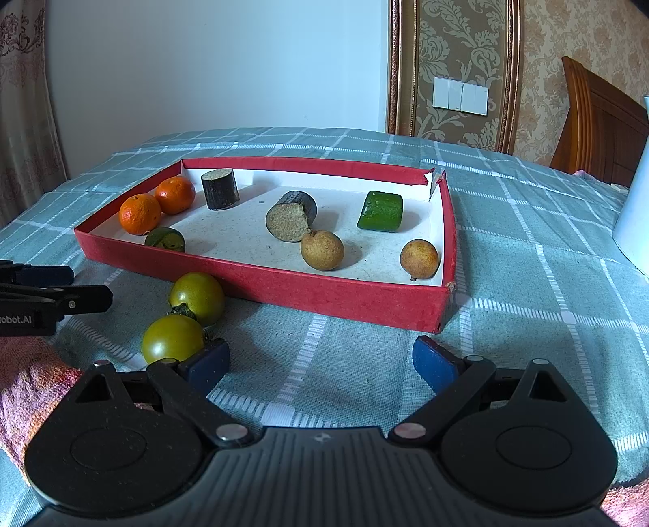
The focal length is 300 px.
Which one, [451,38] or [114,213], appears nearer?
[114,213]

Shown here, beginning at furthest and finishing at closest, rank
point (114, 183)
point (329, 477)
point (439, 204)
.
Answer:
1. point (114, 183)
2. point (439, 204)
3. point (329, 477)

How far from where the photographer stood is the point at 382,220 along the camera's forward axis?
0.236 metres

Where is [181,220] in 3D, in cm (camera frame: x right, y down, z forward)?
(-13.9, -5.1, 27.8)

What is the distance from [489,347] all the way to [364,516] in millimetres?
151

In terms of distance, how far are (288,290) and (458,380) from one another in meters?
0.110

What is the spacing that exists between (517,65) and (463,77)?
206 millimetres

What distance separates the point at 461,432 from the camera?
5.3 cm

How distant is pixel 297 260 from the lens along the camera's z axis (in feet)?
0.731

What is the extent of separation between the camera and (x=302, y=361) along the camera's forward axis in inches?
6.08

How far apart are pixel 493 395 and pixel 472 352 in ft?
0.260

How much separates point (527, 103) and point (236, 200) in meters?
0.979

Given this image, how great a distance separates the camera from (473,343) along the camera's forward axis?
0.159 metres

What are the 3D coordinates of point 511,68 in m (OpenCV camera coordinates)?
(0.556, -0.593, 0.608)

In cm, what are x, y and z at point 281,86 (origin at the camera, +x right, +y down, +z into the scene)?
(-11.7, -54.1, 76.7)

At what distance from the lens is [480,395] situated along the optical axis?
0.072 metres

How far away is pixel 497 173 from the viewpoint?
400 mm

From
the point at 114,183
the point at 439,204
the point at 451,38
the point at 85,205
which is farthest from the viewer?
the point at 451,38

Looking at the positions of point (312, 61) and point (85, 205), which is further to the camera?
point (312, 61)

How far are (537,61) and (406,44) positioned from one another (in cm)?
48.4

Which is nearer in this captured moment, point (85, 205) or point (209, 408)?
point (209, 408)

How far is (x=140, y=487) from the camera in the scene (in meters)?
0.035

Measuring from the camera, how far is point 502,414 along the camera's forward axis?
56mm
